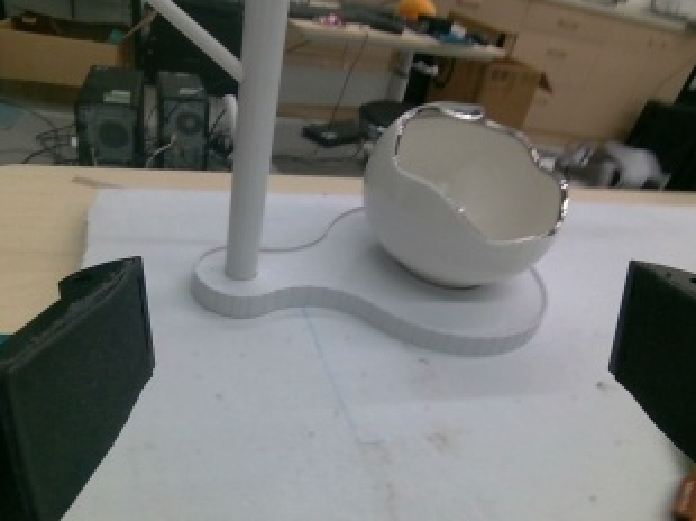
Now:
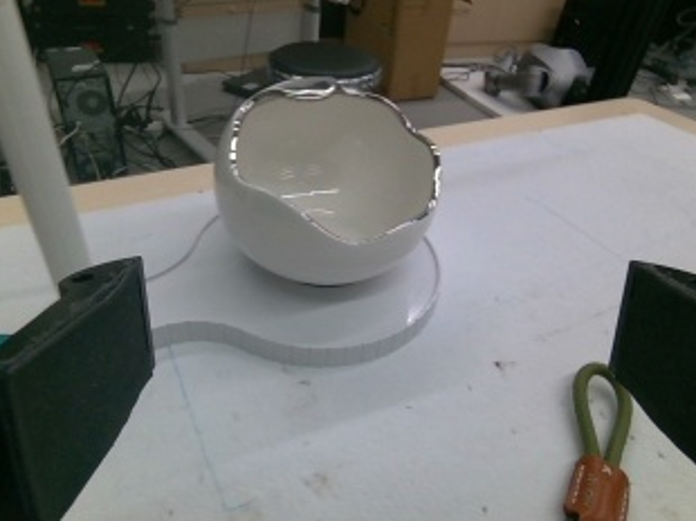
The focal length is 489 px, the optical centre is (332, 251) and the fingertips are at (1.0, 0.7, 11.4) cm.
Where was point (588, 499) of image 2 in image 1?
out of view
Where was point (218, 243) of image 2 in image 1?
[347, 234]
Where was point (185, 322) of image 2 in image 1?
[323, 288]
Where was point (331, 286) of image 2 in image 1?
[447, 287]
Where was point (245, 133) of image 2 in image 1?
[406, 136]
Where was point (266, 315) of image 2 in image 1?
[393, 297]
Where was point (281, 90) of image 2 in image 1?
[438, 108]
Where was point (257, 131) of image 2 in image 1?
[415, 137]
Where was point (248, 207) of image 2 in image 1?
[396, 198]
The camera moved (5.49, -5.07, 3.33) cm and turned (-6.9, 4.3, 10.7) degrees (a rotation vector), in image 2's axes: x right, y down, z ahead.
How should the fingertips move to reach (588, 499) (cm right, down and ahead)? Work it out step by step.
Match in image 1: out of view, so can't triangulate
Estimated depth ≈ 21.2 cm
Right of the camera ≈ 11.2 cm
Down from the camera ≈ 10.9 cm
From the fingertips = (right, down, depth) - fingertips = (11.2, 10.9, 21.2) - (1.0, 0.7, 11.4) = (10.2, 10.2, 9.8) cm
Between the fingers? no
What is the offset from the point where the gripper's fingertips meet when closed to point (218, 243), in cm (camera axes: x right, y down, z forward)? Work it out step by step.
Match in image 1: (347, 234)
Lens distortion: small
Without the rotation = (347, 234) rotated by (6.9, -4.3, -10.7) degrees = (301, 176)
Disparity in x = 301 - 218 = 83 px
Pixels from centre = 301 - 332 = -31 px
Depth = (focal length × move right - pixels from centre × move ahead) / disparity = (489 × 5.49 - (-31) × 3.33) / 83 = (2684.61 - (-103.23)) / 83 = 2787.84 / 83 = 33.6 cm
Right of the camera = (x - centre x) × depth / focal length = (218 - 332) × 33.6 / 489 = -7.8 cm
Down from the camera = (y - centre y) × depth / focal length = (243 - 251) × 33.6 / 489 = -0.5 cm
From the fingertips = (right, down, depth) - fingertips = (-7.8, -0.5, 33.6) - (1.0, 0.7, 11.4) = (-8.8, -1.2, 22.2) cm
Between the fingers? no
